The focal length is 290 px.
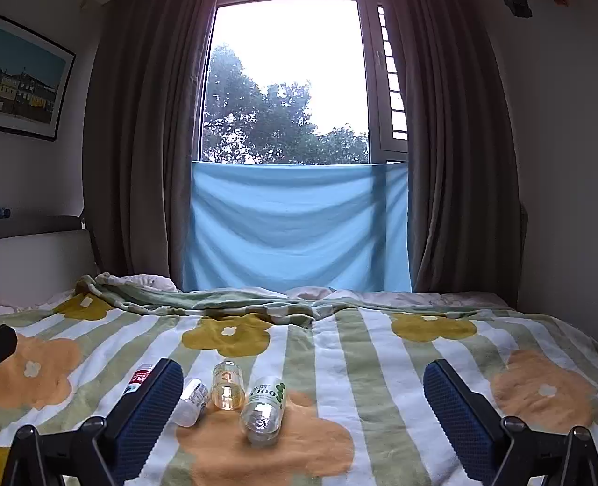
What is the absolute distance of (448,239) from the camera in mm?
1166

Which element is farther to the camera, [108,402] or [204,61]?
[204,61]

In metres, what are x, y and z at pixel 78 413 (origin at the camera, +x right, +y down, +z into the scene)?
(-0.392, 0.280, 0.320)

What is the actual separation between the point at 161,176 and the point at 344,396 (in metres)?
1.06

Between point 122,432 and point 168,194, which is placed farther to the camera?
point 168,194

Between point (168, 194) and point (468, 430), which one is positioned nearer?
point (468, 430)

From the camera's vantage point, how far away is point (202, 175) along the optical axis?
1271 mm

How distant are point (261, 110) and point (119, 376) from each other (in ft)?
4.14

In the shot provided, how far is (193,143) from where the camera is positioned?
122.7cm

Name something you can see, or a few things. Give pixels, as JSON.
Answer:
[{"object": "red-labelled cup", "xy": [141, 378]}]

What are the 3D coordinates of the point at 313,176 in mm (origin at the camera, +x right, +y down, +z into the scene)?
(64, -305, 1297)

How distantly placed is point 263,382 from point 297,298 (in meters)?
0.57

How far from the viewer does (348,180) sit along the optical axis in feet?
4.26

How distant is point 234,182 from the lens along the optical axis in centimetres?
128.7

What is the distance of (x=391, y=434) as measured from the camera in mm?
347

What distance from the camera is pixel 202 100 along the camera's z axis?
4.174 feet

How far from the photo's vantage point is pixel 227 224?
1298 millimetres

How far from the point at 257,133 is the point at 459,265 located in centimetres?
111.9
